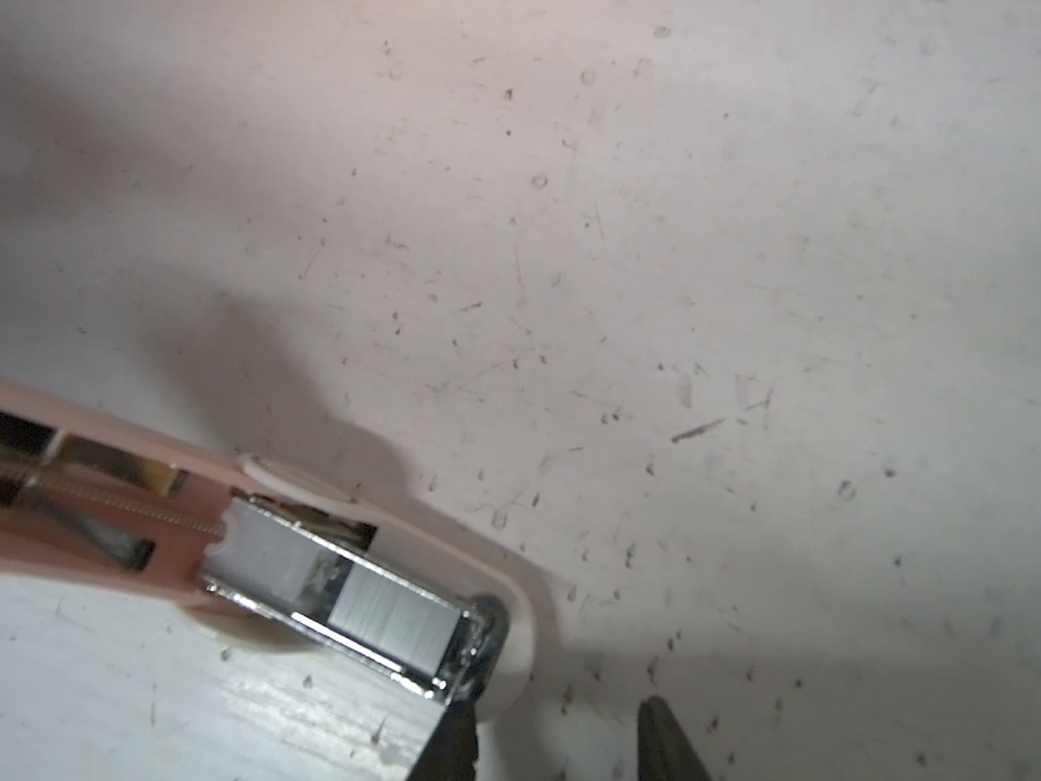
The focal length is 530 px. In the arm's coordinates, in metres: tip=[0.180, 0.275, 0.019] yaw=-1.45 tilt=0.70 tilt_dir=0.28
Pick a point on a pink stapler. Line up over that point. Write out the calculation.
Pink stapler: pixel (131, 501)
Spot straight below the gripper: (558, 706)
Gap right in the picture ~ -0.063 m
Gap up in the picture ~ 0.036 m
Picture right, in the arm's axes = (cos(yaw), sin(yaw)) = (cos(-1.45), sin(-1.45)) = (0.121, -0.993)
Picture up, in the arm's axes = (-sin(yaw), cos(yaw)) = (0.993, 0.121)
Move = gap right * picture right + gap up * picture up = -0.063 * (0.121, -0.993) + 0.036 * (0.993, 0.121) = (0.028, 0.067) m
New position = tip + move = (0.180, 0.275) + (0.028, 0.067) = (0.208, 0.342) m
Length of the move = sqrt(0.028**2 + 0.067**2) = 0.073 m
Lined up before the move (within 0.02 m)? 0.073 >= 0.02, so no
